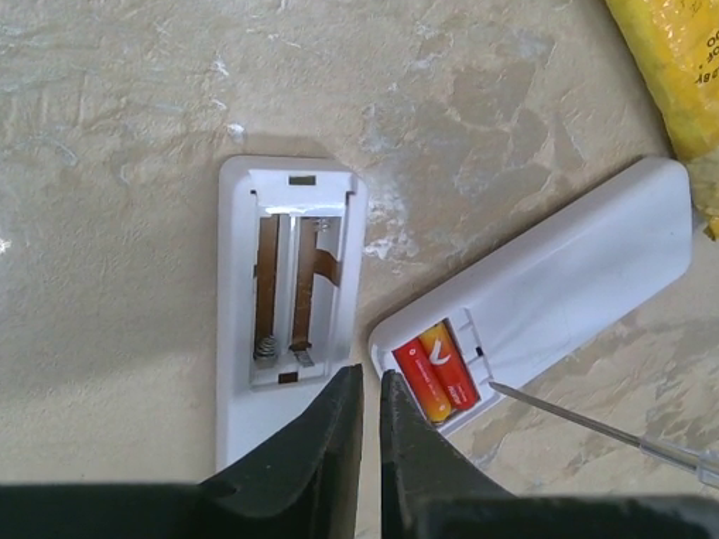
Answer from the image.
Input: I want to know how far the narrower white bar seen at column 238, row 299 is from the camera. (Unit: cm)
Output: 14.4 centimetres
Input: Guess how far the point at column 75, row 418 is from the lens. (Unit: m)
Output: 0.161 metres
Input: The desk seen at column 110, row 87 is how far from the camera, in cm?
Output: 13.2 centimetres
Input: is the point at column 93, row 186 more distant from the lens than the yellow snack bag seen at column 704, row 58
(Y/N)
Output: N
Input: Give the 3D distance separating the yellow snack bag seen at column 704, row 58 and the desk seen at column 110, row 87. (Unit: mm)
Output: 173 millimetres
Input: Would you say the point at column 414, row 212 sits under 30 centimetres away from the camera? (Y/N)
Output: Y
